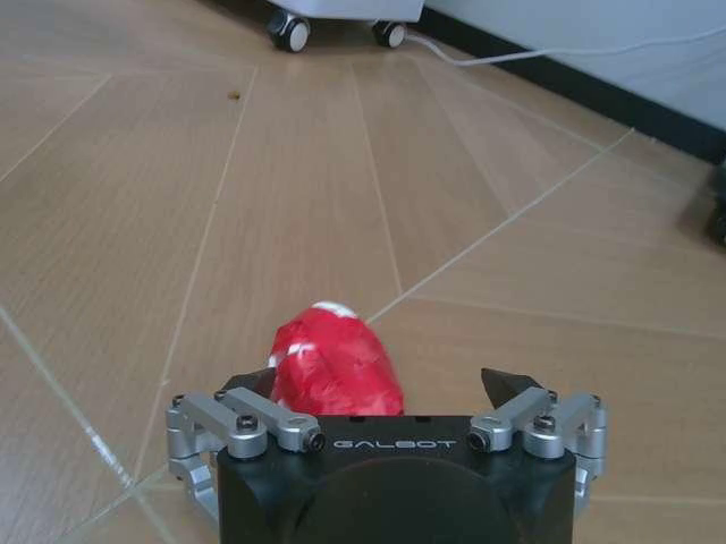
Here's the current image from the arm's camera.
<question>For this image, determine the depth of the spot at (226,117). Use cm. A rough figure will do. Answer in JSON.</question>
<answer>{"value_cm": 46}</answer>
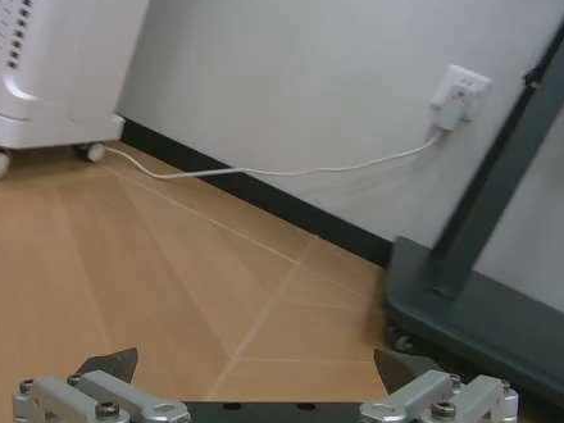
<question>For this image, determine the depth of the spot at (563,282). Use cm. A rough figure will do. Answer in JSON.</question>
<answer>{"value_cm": 106}</answer>
